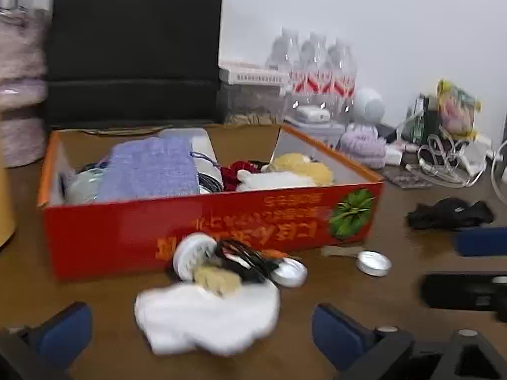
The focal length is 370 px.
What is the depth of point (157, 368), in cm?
22.2
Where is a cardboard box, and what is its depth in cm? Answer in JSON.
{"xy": [138, 234], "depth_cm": 28.8}
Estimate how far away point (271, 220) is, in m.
0.323
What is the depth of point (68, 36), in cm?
44.9
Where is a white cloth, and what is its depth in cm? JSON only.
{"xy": [182, 317], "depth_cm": 25.0}
